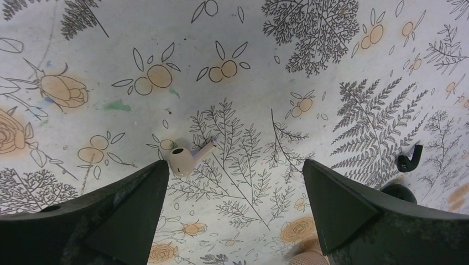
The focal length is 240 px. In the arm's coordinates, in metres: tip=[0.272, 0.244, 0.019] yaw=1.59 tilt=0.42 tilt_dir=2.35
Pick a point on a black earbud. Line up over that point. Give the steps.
Black earbud: at (407, 165)
Spot straight below the gripper: (228, 149)
Offset right in the picture ≈ 0.174 m
Offset up in the picture ≈ -0.052 m
Picture right, in the arm's axes = (cos(yaw), sin(yaw)) = (cos(1.59), sin(1.59)) = (-0.019, 1.000)
Picture up, in the arm's axes = (-sin(yaw), cos(yaw)) = (-1.000, -0.019)
Move = offset right * picture right + offset up * picture up = 0.174 * (-0.019, 1.000) + (-0.052) * (-1.000, -0.019) = (0.049, 0.175) m
Goal = tip + move = (0.272, 0.244) + (0.049, 0.175) = (0.321, 0.419) m
Distance to move = sqrt(0.049^2 + 0.175^2) = 0.182 m
Already lined up (within 0.02 m)? 0.182 >= 0.02, so no
